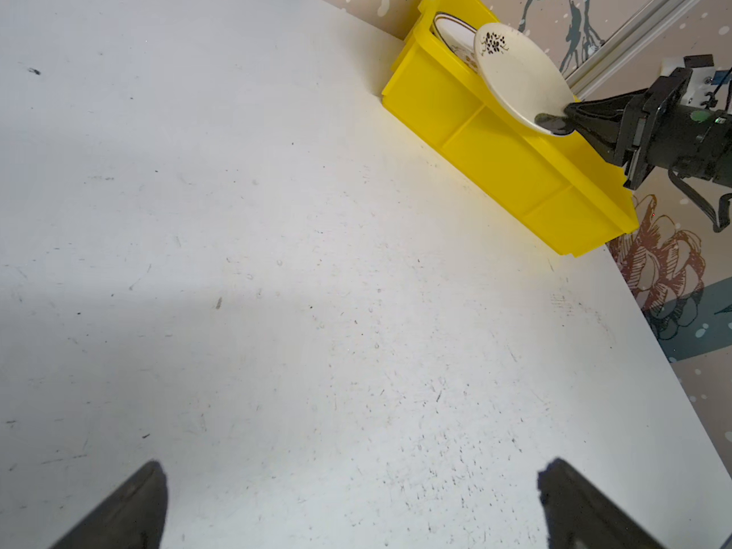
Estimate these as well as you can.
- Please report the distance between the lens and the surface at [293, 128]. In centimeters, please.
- Approx. 36.3 cm
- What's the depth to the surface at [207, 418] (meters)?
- Approx. 0.218 m
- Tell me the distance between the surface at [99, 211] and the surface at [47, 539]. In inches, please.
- Approx. 6.3 in
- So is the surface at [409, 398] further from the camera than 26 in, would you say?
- No
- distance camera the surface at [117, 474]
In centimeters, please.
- Approx. 18.5 cm
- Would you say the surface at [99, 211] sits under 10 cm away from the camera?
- No
